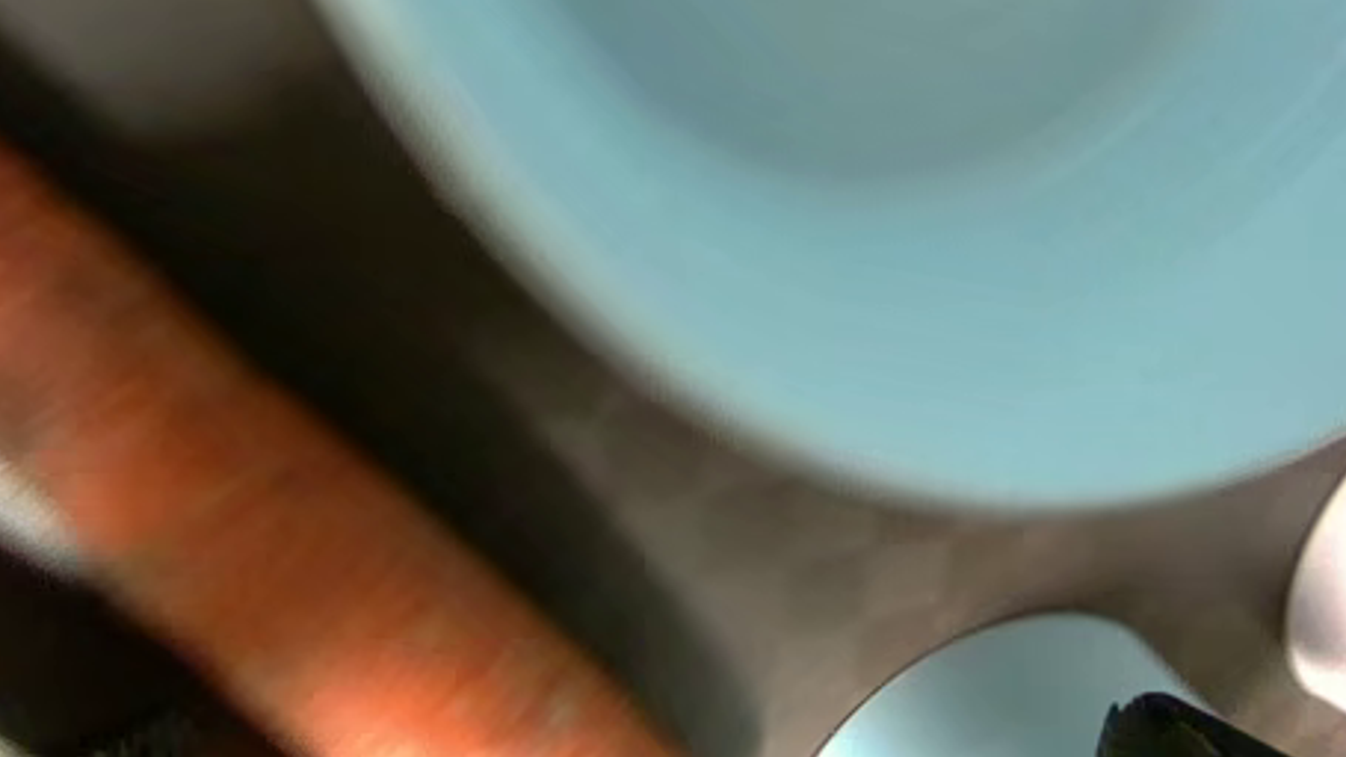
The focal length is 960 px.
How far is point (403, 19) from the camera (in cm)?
8.7
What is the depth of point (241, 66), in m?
0.085
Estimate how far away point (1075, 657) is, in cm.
14.2
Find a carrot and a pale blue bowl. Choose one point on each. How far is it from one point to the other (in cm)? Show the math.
Carrot: pixel (261, 545), depth ≈ 8.6 cm
Pale blue bowl: pixel (1042, 181), depth ≈ 11.0 cm
Gap across the image ≈ 8.9 cm
Depth gap = 11.0 − 8.6 = 2.4 cm
Straight-line distance = √(gap across the image² + depth gap²) = √(8.9² + 2.4²) = 9.2 cm
